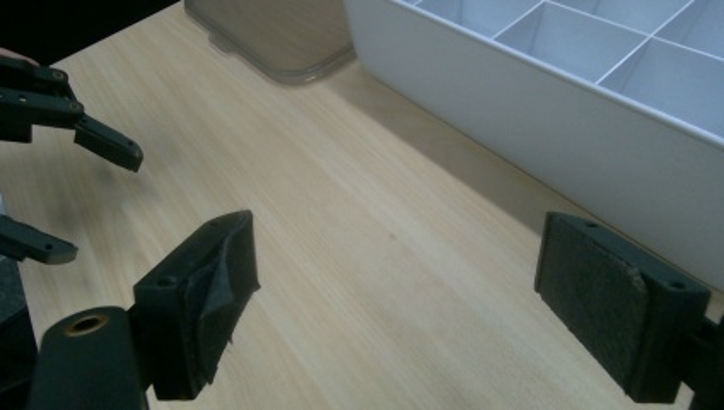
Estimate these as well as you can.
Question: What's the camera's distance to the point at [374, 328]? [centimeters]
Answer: Depth: 18.7 centimeters.

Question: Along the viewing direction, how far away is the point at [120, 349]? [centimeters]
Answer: The camera is 5.6 centimeters from the point at [120, 349].

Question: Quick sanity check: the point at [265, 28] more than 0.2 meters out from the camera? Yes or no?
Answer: yes

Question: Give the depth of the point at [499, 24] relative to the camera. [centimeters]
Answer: It's roughly 25.5 centimeters from the lens.

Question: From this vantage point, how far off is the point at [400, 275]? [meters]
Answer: The point at [400, 275] sits about 0.200 meters away.

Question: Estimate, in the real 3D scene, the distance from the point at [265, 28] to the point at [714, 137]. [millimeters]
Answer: Estimated: 344 millimeters.

